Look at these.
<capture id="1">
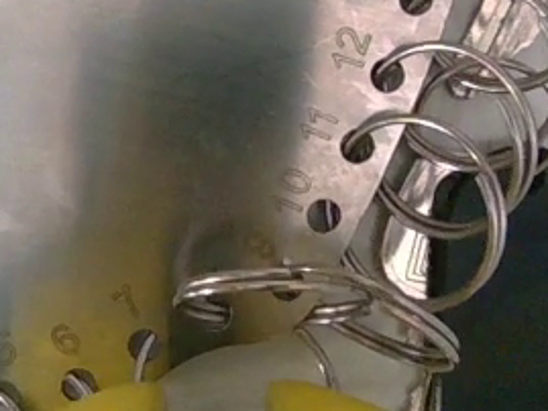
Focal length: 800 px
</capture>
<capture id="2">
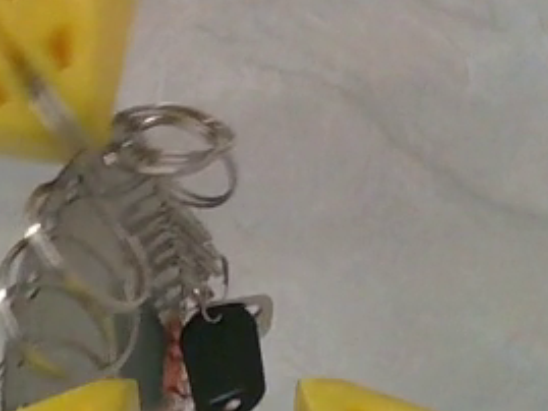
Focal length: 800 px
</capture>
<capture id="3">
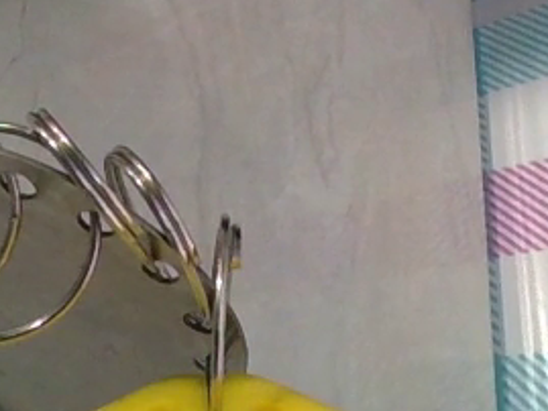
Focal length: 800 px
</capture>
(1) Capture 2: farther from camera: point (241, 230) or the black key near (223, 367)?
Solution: point (241, 230)
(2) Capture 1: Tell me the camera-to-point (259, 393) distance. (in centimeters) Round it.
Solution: 11
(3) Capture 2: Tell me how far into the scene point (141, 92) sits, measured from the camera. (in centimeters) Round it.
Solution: 50
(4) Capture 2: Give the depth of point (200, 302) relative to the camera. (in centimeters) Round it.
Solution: 14
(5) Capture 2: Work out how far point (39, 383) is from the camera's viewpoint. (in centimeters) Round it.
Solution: 13
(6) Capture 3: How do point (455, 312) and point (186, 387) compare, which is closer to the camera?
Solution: point (186, 387)
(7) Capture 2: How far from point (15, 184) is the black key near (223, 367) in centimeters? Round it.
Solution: 35
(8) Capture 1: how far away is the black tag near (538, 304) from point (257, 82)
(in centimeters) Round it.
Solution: 5
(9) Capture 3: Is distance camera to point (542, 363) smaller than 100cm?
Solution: Yes.
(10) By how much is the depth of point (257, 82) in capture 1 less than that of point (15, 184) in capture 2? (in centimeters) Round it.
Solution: 35
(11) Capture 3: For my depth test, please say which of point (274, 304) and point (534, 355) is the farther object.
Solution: point (534, 355)
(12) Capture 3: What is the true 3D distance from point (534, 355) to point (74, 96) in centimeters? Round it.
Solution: 48
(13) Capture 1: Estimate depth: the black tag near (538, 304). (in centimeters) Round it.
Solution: 11
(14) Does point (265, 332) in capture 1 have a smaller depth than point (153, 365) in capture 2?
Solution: Yes.
